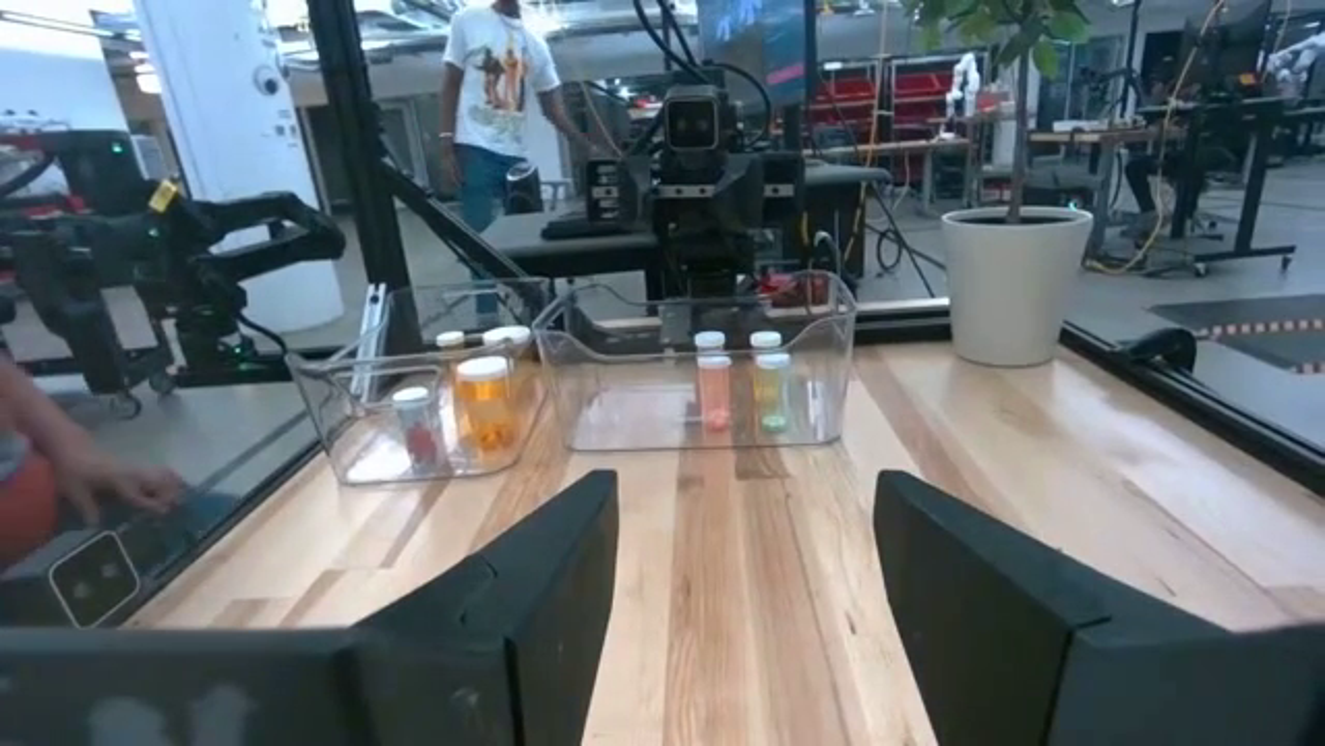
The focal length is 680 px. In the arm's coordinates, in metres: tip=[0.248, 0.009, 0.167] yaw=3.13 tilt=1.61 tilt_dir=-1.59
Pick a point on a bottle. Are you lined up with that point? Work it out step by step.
Bottle: pixel (715, 363)
Where the gripper would land if it went straight down: below the image
Error right in the image: about 0.018 m
Error up in the image: about 0.412 m
Image right, in the arm's axes = (cos(yaw), sin(yaw)) = (cos(3.13), sin(3.13)) = (-1.000, 0.012)
Image up, in the arm's axes = (-sin(yaw), cos(yaw)) = (-0.012, -1.000)
Move = error right * image right + error up * image up = 0.018 * (-1.000, 0.012) + 0.412 * (-0.012, -1.000) = (-0.023, -0.412) m
Goal = tip + move = (0.248, 0.009) + (-0.023, -0.412) = (0.225, -0.403) m
Distance to move = sqrt((-0.023)^2 + (-0.412)^2) = 0.413 m
Lined up (within 0.02 m)? 0.413 >= 0.02, so no
